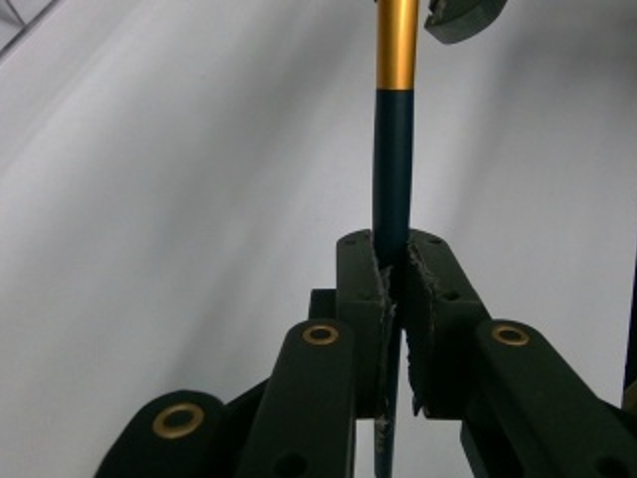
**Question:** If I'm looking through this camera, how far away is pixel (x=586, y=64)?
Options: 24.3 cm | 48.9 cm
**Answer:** 24.3 cm

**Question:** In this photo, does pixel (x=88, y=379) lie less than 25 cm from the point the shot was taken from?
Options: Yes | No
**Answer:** Yes

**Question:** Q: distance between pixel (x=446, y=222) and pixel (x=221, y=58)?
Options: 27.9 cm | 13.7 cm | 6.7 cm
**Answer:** 13.7 cm

